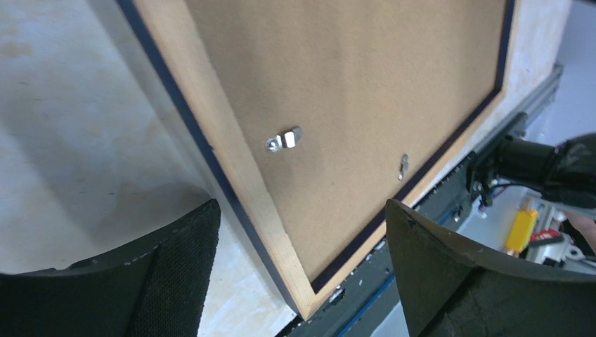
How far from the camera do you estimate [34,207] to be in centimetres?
10.3

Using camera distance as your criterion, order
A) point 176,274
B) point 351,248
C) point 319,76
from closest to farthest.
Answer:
1. point 176,274
2. point 319,76
3. point 351,248

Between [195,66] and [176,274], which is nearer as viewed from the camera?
[176,274]

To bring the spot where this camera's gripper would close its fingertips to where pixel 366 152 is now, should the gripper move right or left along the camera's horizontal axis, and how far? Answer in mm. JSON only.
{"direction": "right", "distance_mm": 47}

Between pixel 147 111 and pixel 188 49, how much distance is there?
2.9 cm

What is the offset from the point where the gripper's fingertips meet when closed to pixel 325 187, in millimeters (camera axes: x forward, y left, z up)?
(54, -15, 7)

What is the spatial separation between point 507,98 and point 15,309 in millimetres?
521

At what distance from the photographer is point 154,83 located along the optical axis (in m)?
0.12

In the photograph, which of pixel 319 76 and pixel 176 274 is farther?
pixel 319 76

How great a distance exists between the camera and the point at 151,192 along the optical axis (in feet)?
0.42

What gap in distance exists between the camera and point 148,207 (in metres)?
0.13

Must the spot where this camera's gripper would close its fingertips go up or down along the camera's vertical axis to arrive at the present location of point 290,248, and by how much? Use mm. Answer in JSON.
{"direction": "down", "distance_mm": 31}

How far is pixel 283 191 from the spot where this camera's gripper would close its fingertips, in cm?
3.0

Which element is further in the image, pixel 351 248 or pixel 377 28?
pixel 351 248

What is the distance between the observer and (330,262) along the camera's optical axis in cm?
23.7

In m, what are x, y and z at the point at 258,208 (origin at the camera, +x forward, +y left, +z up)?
(0.162, 0.024, -0.021)

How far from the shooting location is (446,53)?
0.865ft

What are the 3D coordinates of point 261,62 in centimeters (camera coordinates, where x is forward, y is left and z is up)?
(14.2, 1.9, 5.0)

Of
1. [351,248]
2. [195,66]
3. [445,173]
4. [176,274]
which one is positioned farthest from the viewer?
[445,173]

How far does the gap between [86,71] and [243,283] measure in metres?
0.14

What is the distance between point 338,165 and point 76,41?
15.1 centimetres

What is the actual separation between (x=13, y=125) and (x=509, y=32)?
1.380 feet

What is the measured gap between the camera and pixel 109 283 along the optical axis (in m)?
0.06

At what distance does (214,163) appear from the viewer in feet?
0.47

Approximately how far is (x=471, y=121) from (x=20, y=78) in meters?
0.37

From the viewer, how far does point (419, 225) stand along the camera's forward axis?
107 millimetres

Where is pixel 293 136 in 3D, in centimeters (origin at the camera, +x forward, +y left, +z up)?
(16.7, 0.5, 1.8)
